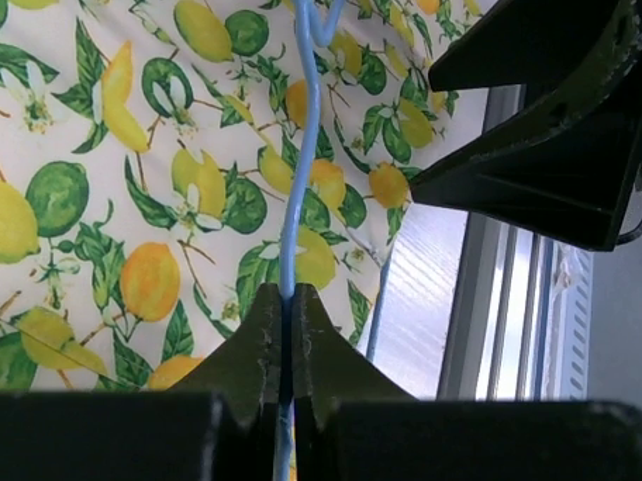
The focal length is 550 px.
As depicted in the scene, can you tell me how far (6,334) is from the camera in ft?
0.43

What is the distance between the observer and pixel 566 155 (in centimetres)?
19.6

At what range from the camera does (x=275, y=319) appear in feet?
0.38

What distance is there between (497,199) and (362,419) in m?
0.20

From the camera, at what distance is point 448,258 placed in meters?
0.28

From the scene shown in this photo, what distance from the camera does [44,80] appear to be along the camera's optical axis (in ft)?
0.47

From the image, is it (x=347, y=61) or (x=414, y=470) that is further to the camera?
(x=347, y=61)

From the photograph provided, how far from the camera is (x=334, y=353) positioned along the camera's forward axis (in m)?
0.10

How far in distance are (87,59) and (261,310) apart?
0.308ft

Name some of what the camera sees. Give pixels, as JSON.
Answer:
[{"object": "blue wire hanger", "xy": [306, 144]}]

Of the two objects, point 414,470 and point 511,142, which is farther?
point 511,142

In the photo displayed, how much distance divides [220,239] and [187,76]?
56 mm

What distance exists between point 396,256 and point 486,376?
0.306ft

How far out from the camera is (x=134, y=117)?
0.17m

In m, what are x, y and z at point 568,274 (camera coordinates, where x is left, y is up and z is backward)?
(-0.166, -0.023, -0.378)

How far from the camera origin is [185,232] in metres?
0.17

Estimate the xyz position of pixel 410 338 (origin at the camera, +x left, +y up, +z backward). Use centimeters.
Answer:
(-4.0, -4.3, -24.9)

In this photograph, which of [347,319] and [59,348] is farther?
[347,319]
